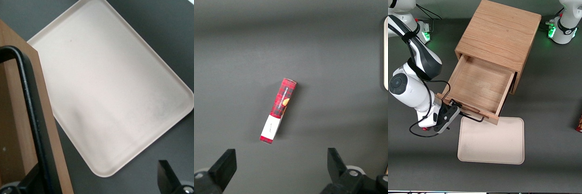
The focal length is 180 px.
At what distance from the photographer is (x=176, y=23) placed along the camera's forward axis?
0.416m

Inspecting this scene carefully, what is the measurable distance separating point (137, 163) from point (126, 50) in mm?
259

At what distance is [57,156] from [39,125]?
91 millimetres

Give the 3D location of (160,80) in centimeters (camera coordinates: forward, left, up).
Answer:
(39.7, -14.4, 3.7)

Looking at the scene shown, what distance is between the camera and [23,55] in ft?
0.494

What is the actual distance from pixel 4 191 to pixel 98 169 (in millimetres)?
312

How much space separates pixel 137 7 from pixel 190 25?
13.6 cm

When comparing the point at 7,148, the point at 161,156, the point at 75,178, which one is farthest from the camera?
the point at 75,178

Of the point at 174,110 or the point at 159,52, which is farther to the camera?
the point at 159,52

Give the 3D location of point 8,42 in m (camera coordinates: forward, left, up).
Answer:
(0.200, 0.092, 0.058)

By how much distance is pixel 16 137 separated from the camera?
0.165 meters

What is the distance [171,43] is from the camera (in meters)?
0.409

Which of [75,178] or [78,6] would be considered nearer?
[75,178]

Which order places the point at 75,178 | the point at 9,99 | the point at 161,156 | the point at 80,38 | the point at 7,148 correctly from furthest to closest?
the point at 80,38
the point at 75,178
the point at 161,156
the point at 9,99
the point at 7,148

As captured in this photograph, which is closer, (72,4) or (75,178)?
(75,178)

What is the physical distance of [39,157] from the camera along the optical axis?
0.126m

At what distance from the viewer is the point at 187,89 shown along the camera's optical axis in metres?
0.375

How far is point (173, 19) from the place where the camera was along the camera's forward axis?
420 millimetres

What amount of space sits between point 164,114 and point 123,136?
10.0 cm

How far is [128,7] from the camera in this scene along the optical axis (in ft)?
1.476

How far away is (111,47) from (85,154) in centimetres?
25.6

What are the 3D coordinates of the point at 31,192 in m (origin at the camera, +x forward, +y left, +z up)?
(0.112, 0.039, -0.058)

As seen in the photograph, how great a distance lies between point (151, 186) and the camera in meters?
0.360
